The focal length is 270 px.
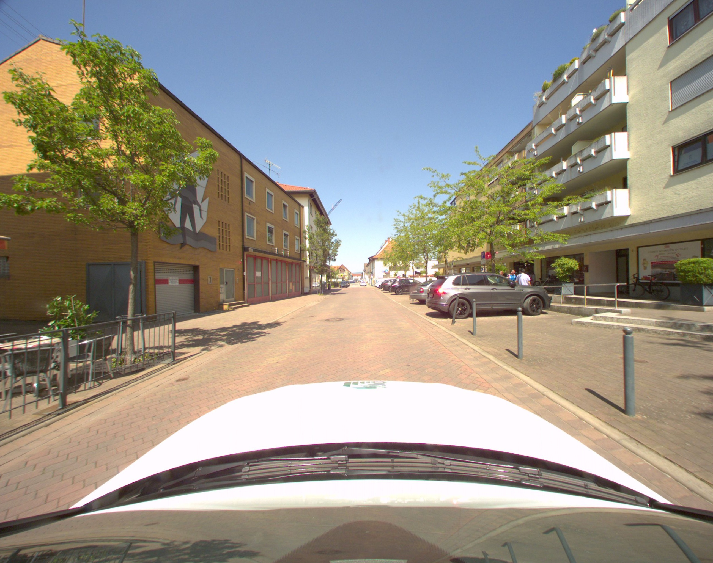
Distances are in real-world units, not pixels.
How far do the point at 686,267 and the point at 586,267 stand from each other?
8.33 meters

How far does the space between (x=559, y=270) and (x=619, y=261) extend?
18.9 ft

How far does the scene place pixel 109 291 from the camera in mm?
10888

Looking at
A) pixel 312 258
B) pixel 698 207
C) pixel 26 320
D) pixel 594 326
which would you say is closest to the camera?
pixel 594 326

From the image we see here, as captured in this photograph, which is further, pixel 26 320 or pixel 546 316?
pixel 26 320

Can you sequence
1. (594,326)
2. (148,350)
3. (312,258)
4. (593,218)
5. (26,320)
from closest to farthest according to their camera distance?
1. (148,350)
2. (594,326)
3. (26,320)
4. (593,218)
5. (312,258)

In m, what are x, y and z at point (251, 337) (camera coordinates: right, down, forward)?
(-3.41, 1.75, 8.25)

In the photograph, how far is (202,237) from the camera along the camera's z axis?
14.1 m

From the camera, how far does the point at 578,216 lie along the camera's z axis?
15077 millimetres

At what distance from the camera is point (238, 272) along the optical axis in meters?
17.3

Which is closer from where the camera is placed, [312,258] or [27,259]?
[27,259]

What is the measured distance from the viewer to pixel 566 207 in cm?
1583

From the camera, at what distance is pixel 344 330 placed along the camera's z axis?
27.5 ft

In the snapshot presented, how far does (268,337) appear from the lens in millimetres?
7907

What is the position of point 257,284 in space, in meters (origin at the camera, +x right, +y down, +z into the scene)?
(-7.72, 0.34, 19.71)

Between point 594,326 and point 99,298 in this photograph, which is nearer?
point 594,326

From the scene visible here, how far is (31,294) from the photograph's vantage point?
1143cm

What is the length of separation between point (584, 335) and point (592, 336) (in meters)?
0.19

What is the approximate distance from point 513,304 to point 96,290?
16.3 meters

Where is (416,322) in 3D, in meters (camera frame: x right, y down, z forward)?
(1.93, 1.47, 9.30)

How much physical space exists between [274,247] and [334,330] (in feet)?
54.1

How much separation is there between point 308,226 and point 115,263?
828 inches

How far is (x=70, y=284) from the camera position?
11210 millimetres
